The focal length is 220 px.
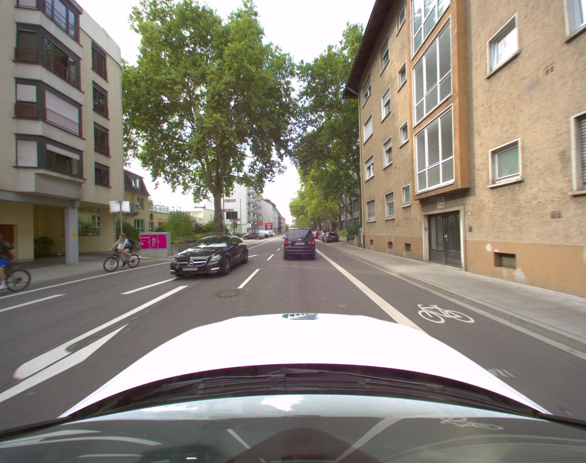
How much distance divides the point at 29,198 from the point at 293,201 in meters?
56.7

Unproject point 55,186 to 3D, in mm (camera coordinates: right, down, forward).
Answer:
(-12418, -2213, 11248)

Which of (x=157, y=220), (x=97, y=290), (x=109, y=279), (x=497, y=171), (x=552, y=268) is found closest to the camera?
(x=552, y=268)

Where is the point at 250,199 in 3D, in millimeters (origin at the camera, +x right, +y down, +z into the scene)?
(-14257, -9188, 67175)

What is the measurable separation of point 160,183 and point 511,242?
27.7m

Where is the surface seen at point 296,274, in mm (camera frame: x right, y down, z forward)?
(-38, 1515, 7643)

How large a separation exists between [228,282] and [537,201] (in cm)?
786

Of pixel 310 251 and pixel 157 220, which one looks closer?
pixel 310 251

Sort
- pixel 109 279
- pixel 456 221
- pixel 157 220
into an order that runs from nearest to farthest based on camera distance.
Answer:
pixel 456 221
pixel 109 279
pixel 157 220

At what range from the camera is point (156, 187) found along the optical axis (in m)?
23.6

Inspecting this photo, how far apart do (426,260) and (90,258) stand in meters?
20.5

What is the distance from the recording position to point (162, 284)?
662 centimetres

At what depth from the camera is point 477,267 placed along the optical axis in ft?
21.4

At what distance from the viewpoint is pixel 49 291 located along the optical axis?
6.45 m

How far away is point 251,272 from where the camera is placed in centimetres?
804

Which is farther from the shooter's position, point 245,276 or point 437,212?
point 437,212

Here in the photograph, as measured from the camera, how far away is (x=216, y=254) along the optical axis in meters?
7.79

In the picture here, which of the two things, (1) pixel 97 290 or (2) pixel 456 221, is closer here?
(1) pixel 97 290

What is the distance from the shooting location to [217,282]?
21.4 ft

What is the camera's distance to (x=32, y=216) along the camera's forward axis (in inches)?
507

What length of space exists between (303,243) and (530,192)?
316 inches

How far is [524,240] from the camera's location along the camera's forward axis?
5.17m

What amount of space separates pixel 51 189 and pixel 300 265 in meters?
13.1
